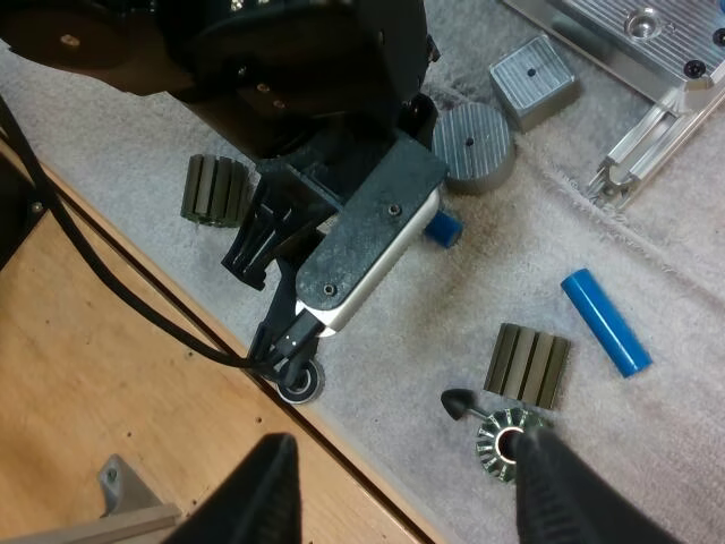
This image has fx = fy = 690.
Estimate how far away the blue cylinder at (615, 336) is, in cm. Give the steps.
Real size: about 6.4 cm
Edges: (573, 275), (639, 371)
Apparent size = sqrt((639 - 573)^2 + (371 - 275)^2) = 116 px
Distance = focal length * real size / apparent size = 690 * 6.4 / 116 = 38.1 cm
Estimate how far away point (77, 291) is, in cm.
51.8
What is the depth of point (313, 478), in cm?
43.8
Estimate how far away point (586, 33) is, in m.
0.397
